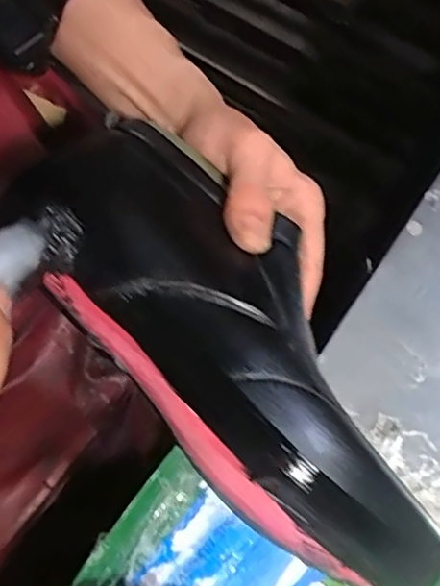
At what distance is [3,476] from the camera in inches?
19.53

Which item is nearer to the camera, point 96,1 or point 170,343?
point 170,343

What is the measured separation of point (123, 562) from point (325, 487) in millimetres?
184

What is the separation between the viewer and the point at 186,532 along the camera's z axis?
39.0 cm

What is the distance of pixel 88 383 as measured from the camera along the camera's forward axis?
0.531 metres

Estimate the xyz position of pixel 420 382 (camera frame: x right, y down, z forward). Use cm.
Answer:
(13.9, 6.3, 42.5)

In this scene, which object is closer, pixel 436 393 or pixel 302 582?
pixel 302 582

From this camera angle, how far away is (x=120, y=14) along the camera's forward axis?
0.404 meters

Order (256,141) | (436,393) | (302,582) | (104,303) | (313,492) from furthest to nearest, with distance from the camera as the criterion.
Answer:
(436,393) > (302,582) > (256,141) > (104,303) > (313,492)

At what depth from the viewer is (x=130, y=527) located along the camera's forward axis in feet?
1.233

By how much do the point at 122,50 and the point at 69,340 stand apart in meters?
0.257

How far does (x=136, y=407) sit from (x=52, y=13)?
31.8 cm

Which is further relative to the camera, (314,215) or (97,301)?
(314,215)

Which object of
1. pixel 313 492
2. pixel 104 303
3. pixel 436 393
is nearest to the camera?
pixel 313 492

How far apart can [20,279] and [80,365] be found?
11.11 inches

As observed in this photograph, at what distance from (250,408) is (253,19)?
801 mm

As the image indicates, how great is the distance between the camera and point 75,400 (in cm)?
54.0

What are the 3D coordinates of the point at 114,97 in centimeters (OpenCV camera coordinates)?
(-7.1, -13.1, 40.7)

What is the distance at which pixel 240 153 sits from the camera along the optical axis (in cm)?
33.5

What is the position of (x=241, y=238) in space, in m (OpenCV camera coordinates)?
(0.011, -0.028, 0.310)

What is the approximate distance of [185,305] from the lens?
10.51 inches

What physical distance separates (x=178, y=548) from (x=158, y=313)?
0.194 m

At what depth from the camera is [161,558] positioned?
0.385 meters
